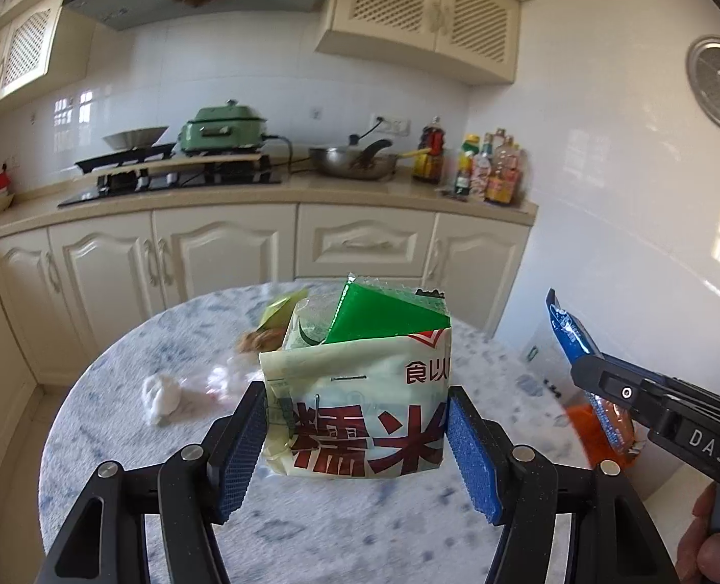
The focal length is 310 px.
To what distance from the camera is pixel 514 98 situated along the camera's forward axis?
99.9 cm

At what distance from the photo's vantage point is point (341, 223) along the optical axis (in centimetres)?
85.5

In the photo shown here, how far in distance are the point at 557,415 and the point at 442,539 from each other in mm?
210

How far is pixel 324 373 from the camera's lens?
4.33 inches

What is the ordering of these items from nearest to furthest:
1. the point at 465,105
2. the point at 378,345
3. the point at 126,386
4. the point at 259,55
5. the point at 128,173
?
the point at 378,345, the point at 126,386, the point at 128,173, the point at 259,55, the point at 465,105

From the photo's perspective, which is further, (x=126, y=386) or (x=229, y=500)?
(x=126, y=386)

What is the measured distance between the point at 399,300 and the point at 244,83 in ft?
4.418

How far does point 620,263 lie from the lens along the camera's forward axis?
67.3 cm

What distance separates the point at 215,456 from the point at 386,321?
0.232 feet

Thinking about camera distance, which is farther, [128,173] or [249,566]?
[128,173]

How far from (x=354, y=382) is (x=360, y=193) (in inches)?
30.58

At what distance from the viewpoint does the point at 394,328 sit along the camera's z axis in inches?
4.40

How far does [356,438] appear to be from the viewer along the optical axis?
0.111 metres

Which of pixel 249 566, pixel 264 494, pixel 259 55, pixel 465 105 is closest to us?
pixel 249 566

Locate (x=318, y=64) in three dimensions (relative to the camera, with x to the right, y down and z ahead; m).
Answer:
(-0.167, -0.947, 1.068)

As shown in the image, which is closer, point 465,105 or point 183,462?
point 183,462

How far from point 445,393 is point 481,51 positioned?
4.324 feet

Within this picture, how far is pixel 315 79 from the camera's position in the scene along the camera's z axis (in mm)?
1098

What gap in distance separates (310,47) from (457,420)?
1.423 metres

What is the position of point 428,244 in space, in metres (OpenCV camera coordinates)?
(0.209, -0.147, 0.956)

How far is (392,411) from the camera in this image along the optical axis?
110 millimetres

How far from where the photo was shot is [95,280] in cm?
71.8

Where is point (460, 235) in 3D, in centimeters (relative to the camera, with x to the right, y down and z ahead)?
(31.6, -18.1, 96.8)
